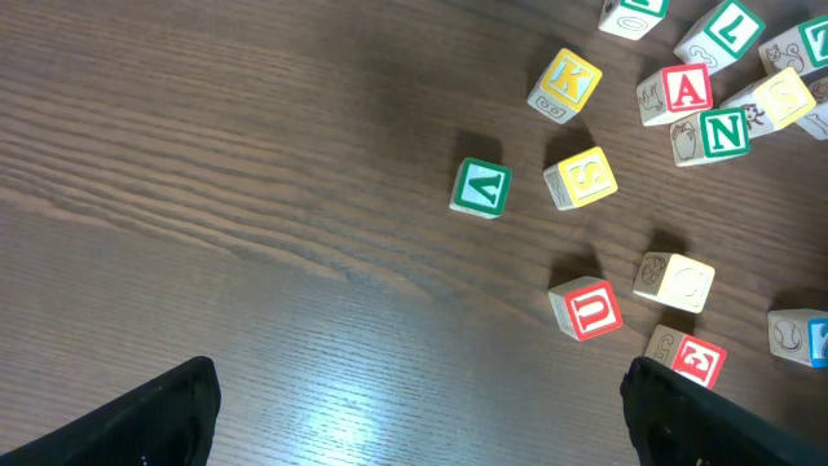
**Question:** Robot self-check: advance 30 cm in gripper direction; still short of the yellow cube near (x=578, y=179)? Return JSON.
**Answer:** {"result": false}

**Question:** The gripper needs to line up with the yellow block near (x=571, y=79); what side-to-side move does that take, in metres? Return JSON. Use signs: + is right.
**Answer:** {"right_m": 0.096}

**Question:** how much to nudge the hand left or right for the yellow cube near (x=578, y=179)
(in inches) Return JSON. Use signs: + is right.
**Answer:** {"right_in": 3.9}

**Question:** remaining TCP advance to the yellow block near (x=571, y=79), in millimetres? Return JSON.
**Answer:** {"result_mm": 206}

